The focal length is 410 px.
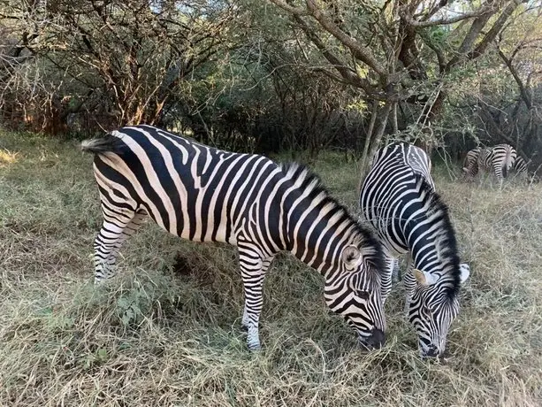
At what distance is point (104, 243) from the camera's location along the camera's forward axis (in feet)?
12.3

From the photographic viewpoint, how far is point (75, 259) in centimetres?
444

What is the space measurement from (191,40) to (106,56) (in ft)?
4.75

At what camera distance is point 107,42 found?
6.47m

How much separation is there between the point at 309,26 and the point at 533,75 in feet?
25.8

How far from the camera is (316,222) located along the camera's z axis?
10.4 feet

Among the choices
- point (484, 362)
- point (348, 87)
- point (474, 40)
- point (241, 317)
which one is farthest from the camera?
point (348, 87)

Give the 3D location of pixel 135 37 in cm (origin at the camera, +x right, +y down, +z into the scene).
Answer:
(-210, -258, 632)

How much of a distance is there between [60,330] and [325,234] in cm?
214

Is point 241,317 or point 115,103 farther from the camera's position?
point 115,103

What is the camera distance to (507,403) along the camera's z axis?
2.84 m

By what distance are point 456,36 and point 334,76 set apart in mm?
2435

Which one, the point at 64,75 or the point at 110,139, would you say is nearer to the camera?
the point at 110,139

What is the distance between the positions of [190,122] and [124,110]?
184 inches

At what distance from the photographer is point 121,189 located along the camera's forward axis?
3564mm

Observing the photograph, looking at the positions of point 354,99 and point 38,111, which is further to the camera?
point 38,111

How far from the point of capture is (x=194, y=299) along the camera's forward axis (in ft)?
12.3

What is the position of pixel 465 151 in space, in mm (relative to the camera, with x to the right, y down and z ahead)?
(5966, -1586, 12461)

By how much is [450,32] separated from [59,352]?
262 inches

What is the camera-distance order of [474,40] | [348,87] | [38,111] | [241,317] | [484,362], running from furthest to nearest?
[38,111]
[348,87]
[474,40]
[241,317]
[484,362]

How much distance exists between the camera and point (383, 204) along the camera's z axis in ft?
13.6

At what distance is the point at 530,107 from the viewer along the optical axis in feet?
33.9

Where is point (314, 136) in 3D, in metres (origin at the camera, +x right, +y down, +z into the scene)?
(1.12, -1.73, 10.52)
